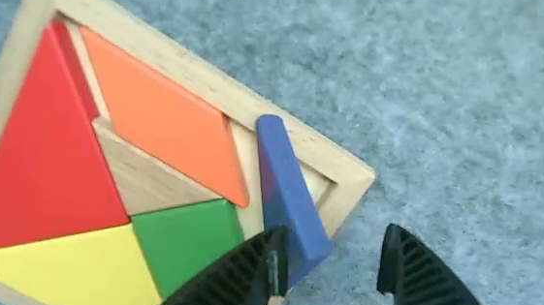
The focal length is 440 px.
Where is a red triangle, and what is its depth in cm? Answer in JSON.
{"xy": [55, 185], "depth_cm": 14.9}
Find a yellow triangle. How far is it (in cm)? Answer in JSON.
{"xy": [91, 275], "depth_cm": 16.1}
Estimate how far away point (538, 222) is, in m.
0.160
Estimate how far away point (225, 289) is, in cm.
9.9
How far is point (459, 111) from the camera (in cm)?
14.7
